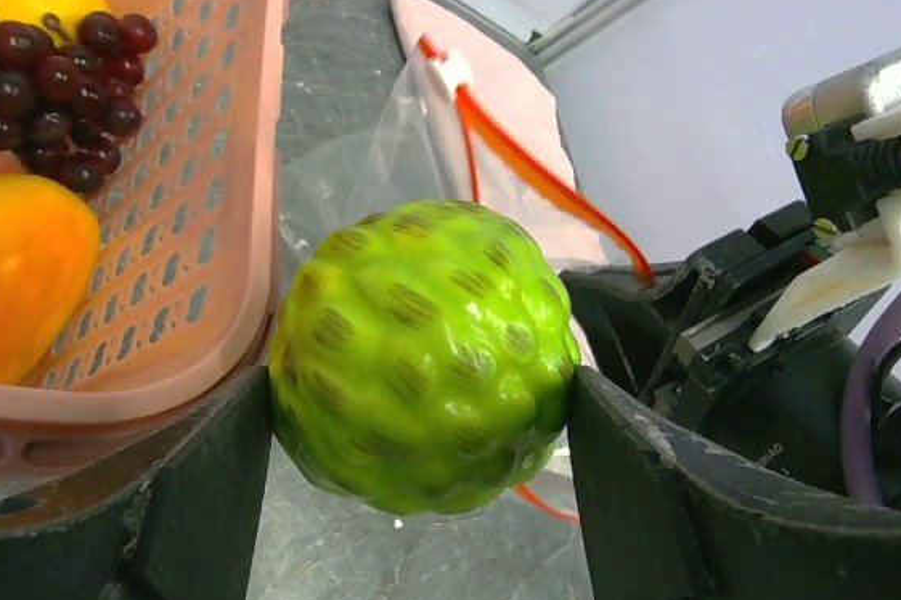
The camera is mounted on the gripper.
**Please work out how wide the bumpy green ball @ [424, 358] is. Tell me briefly.**
About 67 mm, judging by the image.

**camera to the bumpy green ball @ [424, 358] distance pls
Tell me briefly.**
116 mm, roughly.

